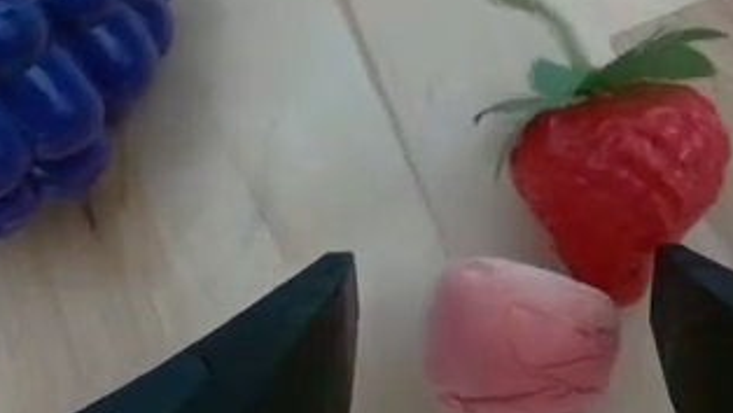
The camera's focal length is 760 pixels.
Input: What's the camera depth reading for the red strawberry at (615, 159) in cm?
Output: approx. 10.1 centimeters
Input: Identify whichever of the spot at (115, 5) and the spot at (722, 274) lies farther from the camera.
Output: the spot at (115, 5)
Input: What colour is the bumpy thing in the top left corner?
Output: Deep blue
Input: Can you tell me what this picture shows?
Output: Two dark gripper fingers reach over a pale wooden surface holding a strawberry, a cracked pink lump and a shiny, bumpy blue object.
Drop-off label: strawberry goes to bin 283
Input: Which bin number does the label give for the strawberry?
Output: The label says the strawberry goes to bin 283.
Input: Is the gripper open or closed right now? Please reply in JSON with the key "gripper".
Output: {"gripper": "open"}
